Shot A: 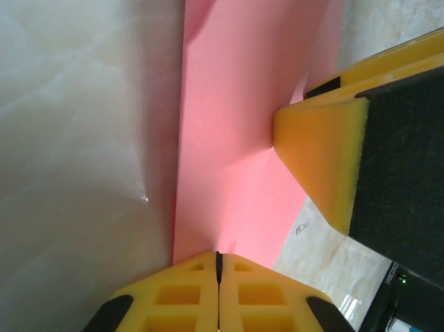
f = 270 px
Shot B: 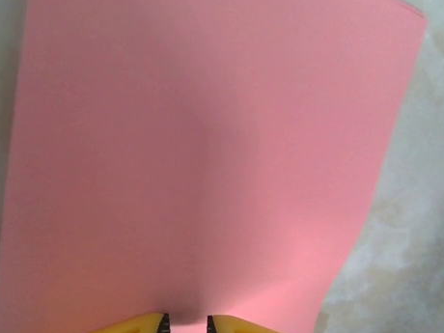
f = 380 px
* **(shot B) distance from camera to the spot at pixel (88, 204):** 6.9cm.
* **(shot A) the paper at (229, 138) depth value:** 8.8cm.
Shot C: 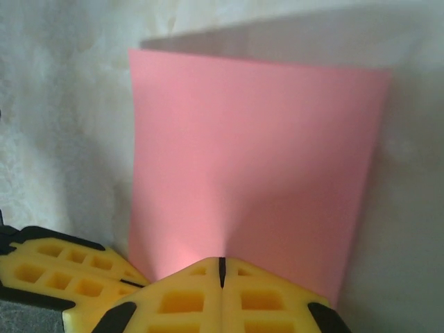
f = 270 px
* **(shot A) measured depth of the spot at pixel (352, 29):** 14.2cm.
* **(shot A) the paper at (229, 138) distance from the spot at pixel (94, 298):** 5.8cm.
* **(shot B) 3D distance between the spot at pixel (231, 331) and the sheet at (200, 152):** 3.8cm.
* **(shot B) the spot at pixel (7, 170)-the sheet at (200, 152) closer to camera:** The spot at pixel (7, 170).
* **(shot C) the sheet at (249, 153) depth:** 8.4cm.
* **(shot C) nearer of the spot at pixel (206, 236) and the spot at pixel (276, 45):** The spot at pixel (276, 45).
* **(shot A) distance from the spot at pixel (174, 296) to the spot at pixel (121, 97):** 5.3cm.
